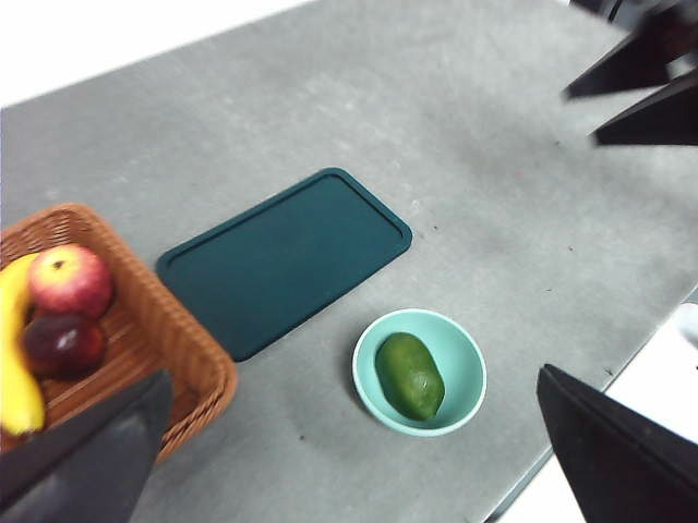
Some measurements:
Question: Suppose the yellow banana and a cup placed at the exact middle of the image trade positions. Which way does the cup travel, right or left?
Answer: left

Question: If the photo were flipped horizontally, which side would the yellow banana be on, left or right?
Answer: right

